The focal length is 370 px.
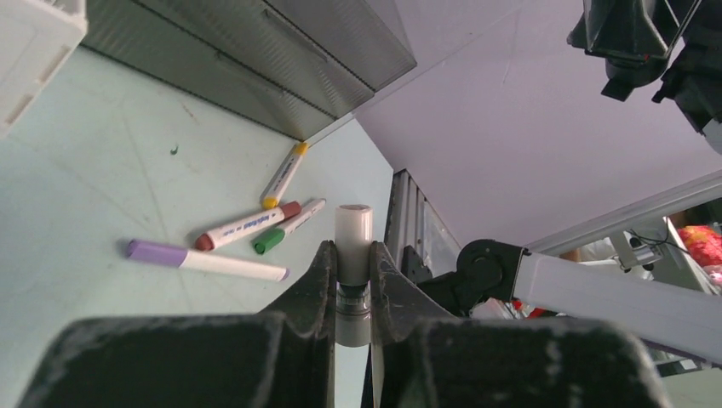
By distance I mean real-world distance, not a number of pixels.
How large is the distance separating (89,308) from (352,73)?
257mm

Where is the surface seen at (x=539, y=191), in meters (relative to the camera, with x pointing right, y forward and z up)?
(0.339, 0.701, 0.027)

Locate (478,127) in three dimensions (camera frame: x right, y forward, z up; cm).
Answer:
(20.8, 65.5, 13.9)

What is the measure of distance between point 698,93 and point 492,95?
306 mm

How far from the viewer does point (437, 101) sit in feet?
2.095

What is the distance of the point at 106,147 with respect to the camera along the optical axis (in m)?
0.225

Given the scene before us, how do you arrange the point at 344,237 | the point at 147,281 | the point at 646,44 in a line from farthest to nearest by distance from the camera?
the point at 646,44 > the point at 147,281 > the point at 344,237

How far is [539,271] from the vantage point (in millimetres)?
383

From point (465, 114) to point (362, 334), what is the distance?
587 mm

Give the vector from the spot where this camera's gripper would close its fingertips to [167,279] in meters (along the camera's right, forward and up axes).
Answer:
(-0.117, 0.072, -0.027)

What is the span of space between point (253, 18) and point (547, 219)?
671 millimetres

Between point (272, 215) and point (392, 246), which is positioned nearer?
point (272, 215)

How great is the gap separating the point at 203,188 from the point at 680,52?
17.51 inches

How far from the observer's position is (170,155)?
26.3 cm

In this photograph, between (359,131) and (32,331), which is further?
(359,131)

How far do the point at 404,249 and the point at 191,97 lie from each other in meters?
0.343

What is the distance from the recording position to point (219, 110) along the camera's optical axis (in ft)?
1.076

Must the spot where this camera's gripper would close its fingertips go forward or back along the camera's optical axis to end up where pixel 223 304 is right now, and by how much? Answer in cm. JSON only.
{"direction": "forward", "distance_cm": 9.7}

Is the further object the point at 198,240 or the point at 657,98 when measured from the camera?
the point at 657,98

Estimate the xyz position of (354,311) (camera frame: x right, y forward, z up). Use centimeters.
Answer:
(-0.3, 12.4, -3.6)

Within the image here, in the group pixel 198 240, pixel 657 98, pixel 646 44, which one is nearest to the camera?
pixel 198 240

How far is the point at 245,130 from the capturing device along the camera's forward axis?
0.348 meters

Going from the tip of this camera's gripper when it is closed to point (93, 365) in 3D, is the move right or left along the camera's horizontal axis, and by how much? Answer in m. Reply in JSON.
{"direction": "left", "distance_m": 0.022}

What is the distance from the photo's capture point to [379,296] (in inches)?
3.55

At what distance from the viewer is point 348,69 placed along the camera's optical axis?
0.321 m

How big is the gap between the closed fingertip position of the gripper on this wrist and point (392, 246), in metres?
0.376

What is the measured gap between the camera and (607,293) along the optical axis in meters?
0.354
